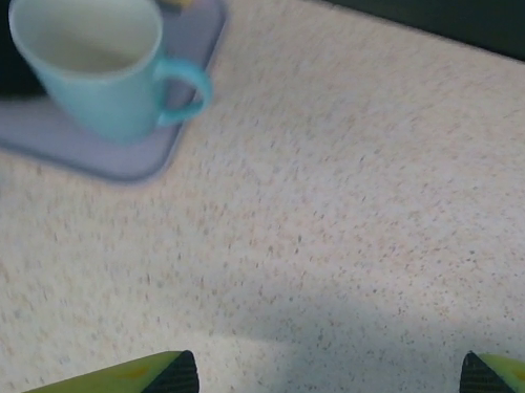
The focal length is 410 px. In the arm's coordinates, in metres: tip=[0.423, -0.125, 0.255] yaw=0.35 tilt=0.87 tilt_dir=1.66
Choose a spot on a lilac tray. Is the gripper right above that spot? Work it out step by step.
Lilac tray: at (33, 129)
Spot straight below the gripper: (238, 373)
Offset right in the image ≈ -0.175 m
Offset up in the image ≈ 0.177 m
Image right, in the arm's axes = (cos(yaw), sin(yaw)) = (cos(0.35), sin(0.35)) = (0.939, 0.343)
Image up, in the arm's axes = (-sin(yaw), cos(yaw)) = (-0.343, 0.939)
Move = offset right × image right + offset up × image up = -0.175 × (0.939, 0.343) + 0.177 × (-0.343, 0.939) = (-0.225, 0.106) m
New position = tip + move = (0.423, -0.125) + (-0.225, 0.106) = (0.198, -0.019) m
Distance to move = √((-0.225)² + 0.106²) = 0.249 m
Lined up (within 0.02 m)? 0.249 ≥ 0.02, so no
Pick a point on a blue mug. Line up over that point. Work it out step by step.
Blue mug: at (86, 29)
Spot straight below the gripper: (238, 373)
Offset right in the image ≈ -0.121 m
Offset up in the image ≈ 0.204 m
Image right, in the arm's axes = (cos(yaw), sin(yaw)) = (cos(0.35), sin(0.35)) = (0.939, 0.343)
Image up, in the arm's axes = (-sin(yaw), cos(yaw)) = (-0.343, 0.939)
Move = offset right × image right + offset up × image up = -0.121 × (0.939, 0.343) + 0.204 × (-0.343, 0.939) = (-0.184, 0.150) m
New position = tip + move = (0.423, -0.125) + (-0.184, 0.150) = (0.239, 0.025) m
Distance to move = √((-0.184)² + 0.150²) = 0.237 m
Lined up before moving (within 0.02 m)? 0.237 ≥ 0.02, so no
